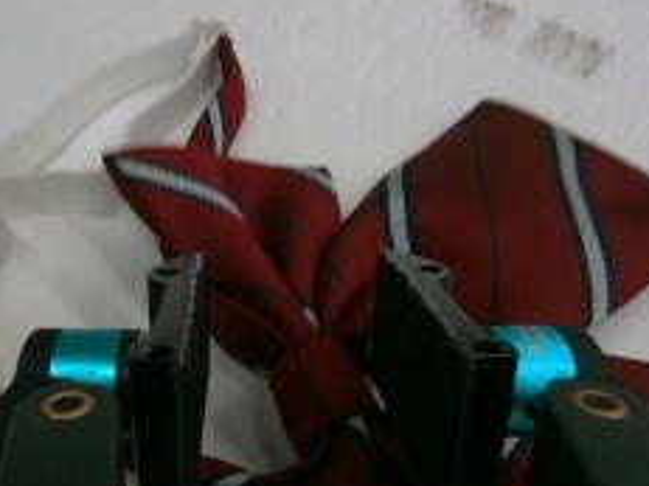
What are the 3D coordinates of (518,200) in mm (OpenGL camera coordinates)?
(45, 10, -154)

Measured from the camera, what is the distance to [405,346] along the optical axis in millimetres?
92

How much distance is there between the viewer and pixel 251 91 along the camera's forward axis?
0.187 metres

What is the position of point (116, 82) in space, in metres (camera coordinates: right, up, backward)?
(-0.065, 0.050, -0.186)

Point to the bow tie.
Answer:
(420, 245)

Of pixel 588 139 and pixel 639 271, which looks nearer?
pixel 639 271

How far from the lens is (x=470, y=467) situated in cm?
7.8

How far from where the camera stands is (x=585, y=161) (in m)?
0.166

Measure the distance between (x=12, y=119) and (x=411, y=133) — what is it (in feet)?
0.380

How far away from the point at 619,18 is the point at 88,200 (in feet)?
0.590

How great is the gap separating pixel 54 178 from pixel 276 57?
0.080 m

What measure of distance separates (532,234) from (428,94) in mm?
64

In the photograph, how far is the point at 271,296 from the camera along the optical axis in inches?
4.81

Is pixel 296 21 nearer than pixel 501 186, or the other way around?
pixel 501 186

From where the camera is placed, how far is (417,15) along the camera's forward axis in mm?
216

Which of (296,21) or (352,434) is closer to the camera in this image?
(352,434)

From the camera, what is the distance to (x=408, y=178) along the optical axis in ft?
0.525

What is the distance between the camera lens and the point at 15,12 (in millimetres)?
207
